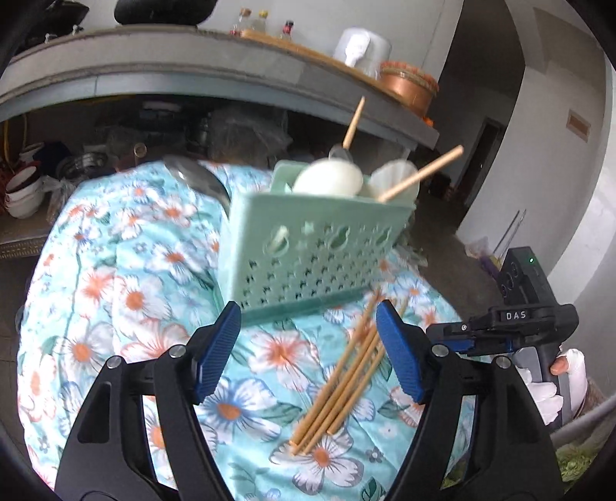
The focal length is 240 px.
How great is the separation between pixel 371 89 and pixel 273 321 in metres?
0.528

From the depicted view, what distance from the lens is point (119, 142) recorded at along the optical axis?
49.7cm

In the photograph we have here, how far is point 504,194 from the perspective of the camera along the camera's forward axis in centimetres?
185.6

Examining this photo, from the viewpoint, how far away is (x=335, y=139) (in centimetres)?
83.0

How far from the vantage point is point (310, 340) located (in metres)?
0.216

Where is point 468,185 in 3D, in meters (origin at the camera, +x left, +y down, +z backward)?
(-3.347, -1.249, -4.055)

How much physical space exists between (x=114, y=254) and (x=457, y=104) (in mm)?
5441

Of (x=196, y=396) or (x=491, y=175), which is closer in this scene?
(x=196, y=396)

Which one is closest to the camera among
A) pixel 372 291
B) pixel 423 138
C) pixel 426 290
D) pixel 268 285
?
pixel 268 285

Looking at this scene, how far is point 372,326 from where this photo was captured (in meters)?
0.256

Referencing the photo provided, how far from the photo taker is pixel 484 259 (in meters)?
2.021

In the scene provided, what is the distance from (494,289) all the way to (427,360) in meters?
2.398

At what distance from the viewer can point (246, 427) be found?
0.424ft

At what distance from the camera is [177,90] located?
0.301m

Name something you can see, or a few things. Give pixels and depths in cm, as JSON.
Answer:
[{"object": "concrete counter", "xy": [193, 66], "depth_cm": 25.6}, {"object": "white appliance", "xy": [362, 50], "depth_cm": 62.9}, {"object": "copper bowl", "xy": [408, 85], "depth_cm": 55.4}, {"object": "floral cloth", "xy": [116, 289], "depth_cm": 16.3}, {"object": "metal ladle", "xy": [196, 181], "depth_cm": 16.2}, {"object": "pale green perforated utensil basket", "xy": [316, 251], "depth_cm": 19.6}]

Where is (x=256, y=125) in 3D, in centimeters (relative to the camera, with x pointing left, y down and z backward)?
(12.8, -28.8, -50.9)

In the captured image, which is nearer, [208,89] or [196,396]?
[196,396]

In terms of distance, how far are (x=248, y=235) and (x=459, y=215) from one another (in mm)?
4405
